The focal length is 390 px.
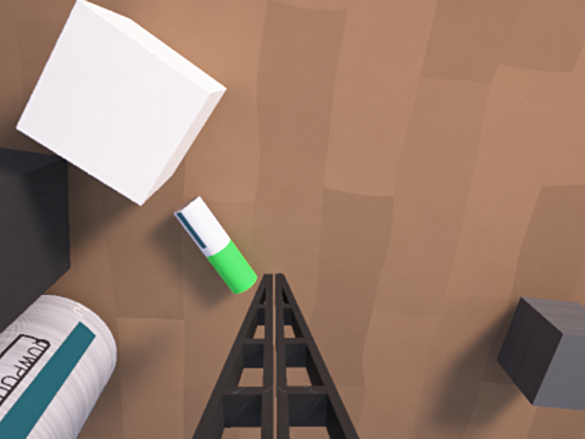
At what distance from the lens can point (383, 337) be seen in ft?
0.726

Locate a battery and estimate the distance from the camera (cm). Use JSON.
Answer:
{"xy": [216, 244], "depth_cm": 18.3}

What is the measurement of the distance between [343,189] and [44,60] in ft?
0.472

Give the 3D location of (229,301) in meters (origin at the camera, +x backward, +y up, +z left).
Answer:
(-0.209, -0.044, 0.034)

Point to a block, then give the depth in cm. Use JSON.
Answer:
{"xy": [561, 354], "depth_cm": 18.9}

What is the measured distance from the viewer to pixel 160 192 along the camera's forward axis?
187 millimetres

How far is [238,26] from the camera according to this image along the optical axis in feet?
0.541

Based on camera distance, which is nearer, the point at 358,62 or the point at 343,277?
the point at 358,62

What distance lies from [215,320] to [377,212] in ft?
0.338

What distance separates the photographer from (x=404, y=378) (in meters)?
0.232

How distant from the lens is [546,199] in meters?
0.198

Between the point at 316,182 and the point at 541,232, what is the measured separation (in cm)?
11.7

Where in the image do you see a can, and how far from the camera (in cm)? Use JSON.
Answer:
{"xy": [14, 379], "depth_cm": 14.8}

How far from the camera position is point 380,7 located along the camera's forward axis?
0.166m

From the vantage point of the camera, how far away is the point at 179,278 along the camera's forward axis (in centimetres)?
20.3

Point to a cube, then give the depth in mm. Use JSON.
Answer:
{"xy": [118, 103], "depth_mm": 128}

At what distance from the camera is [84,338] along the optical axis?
0.187 m

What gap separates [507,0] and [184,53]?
13.6 centimetres

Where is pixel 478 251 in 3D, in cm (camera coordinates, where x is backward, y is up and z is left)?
(-20.6, -1.7, -9.5)
